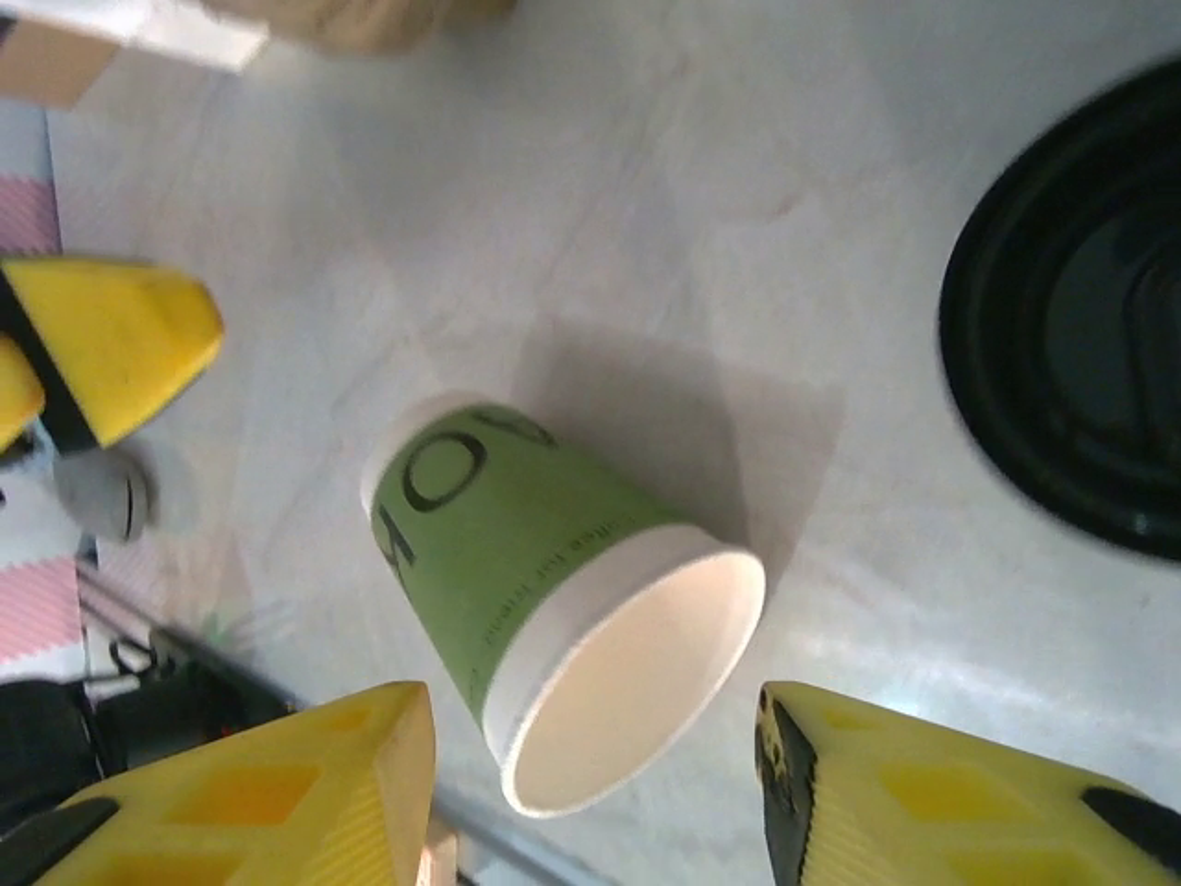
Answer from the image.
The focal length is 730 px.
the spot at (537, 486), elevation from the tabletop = 5 cm
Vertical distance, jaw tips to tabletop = 12 cm
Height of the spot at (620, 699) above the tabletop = 3 cm
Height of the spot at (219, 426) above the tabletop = 0 cm
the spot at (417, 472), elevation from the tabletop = 6 cm
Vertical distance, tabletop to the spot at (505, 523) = 7 cm
